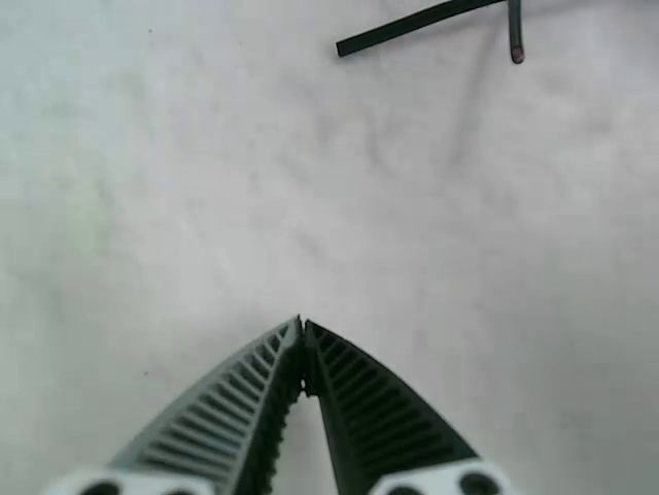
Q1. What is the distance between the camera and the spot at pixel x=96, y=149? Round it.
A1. 14 centimetres

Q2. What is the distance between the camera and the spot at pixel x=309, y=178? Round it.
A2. 13 centimetres

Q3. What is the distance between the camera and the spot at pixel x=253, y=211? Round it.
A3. 13 centimetres

